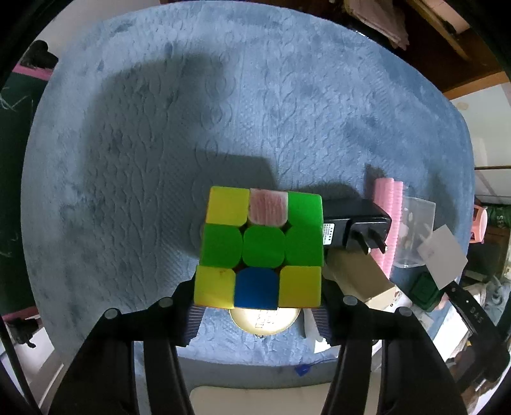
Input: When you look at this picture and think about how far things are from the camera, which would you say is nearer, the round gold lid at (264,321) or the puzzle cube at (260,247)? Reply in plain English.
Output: From the camera's viewpoint, the closer of the round gold lid at (264,321) and the puzzle cube at (260,247) is the puzzle cube.
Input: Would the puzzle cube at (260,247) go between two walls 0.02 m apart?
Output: Nope
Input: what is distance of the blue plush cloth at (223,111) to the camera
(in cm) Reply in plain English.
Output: Looking through the camera, the blue plush cloth at (223,111) is about 12.4 cm away.
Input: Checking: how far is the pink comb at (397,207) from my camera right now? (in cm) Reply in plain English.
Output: The camera is separated from the pink comb at (397,207) by 12.5 cm.
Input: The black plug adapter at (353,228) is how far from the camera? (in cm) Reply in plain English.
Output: The distance from the camera to the black plug adapter at (353,228) is 10.7 cm.
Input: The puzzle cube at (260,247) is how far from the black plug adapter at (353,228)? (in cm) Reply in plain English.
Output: Measured point to point, the black plug adapter at (353,228) and the puzzle cube at (260,247) are 6.1 cm apart.
